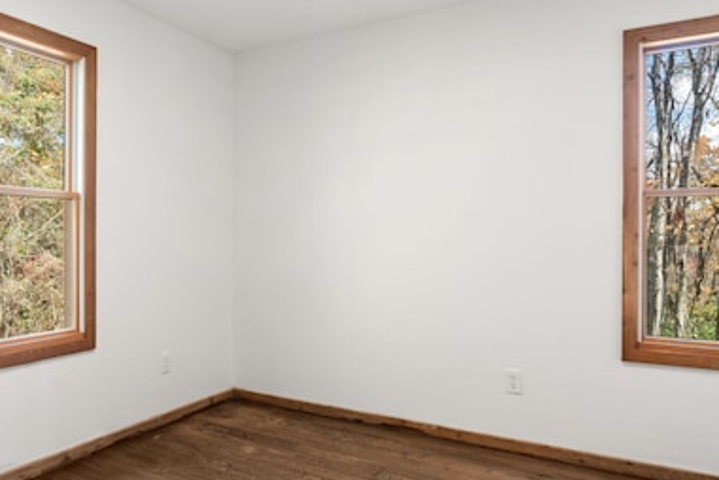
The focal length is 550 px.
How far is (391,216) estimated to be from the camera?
3729 millimetres

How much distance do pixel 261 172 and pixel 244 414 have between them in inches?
71.4

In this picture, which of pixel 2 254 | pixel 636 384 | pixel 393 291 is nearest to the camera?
pixel 2 254

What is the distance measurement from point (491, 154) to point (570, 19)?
2.75ft

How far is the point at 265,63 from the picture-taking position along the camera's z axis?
13.7 ft

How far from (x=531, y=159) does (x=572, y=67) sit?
0.55m

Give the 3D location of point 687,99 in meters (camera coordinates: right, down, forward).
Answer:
(1.73, -0.75, 3.22)

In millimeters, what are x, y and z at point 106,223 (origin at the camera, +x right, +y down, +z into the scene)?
(-1533, -97, 3111)

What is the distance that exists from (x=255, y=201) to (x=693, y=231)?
2.78 m

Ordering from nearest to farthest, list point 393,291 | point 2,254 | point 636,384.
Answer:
point 2,254, point 636,384, point 393,291

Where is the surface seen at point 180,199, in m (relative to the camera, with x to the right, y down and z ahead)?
(-1.28, -0.29, 3.72)

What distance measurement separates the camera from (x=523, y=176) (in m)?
3.39

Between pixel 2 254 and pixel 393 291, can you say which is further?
pixel 393 291

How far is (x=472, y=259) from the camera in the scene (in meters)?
3.50

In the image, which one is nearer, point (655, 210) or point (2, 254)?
point (2, 254)

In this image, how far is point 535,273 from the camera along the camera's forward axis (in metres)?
3.36

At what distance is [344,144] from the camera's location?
3890mm

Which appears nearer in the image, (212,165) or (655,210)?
(655,210)

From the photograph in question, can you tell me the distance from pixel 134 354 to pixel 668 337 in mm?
3102

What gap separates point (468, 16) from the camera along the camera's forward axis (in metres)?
3.53

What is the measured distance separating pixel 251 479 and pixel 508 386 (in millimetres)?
1609

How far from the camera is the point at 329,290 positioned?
3927 millimetres

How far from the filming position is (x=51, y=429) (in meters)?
2.77
